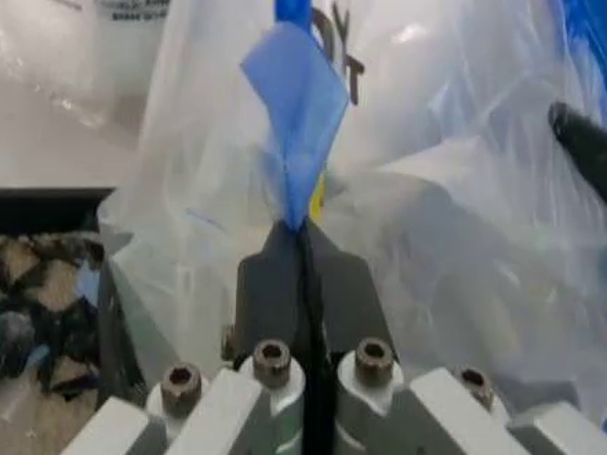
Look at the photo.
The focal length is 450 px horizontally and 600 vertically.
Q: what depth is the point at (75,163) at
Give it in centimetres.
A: 47.7cm
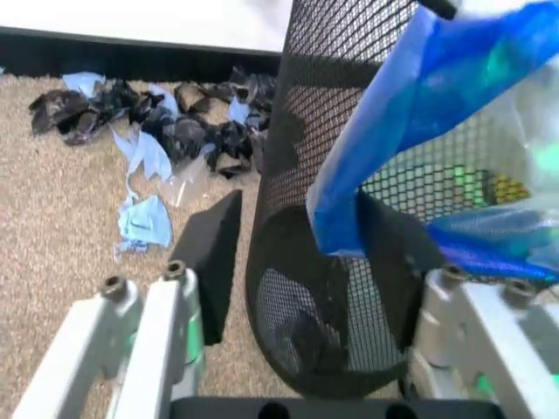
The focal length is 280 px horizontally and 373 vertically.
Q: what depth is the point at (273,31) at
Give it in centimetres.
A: 48.6cm
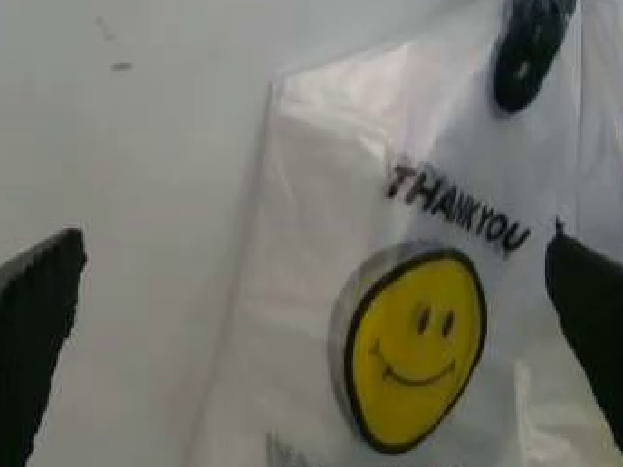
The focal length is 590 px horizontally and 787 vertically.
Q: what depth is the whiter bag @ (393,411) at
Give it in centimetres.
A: 40.5cm
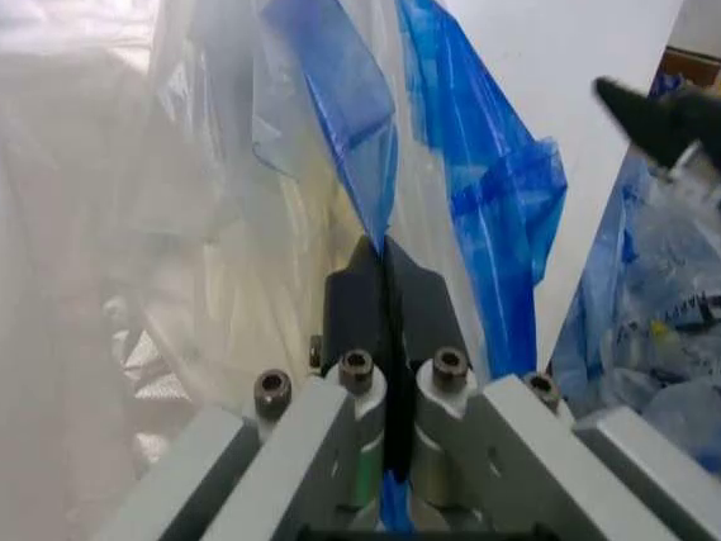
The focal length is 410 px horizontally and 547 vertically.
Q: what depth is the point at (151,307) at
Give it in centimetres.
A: 20.5cm
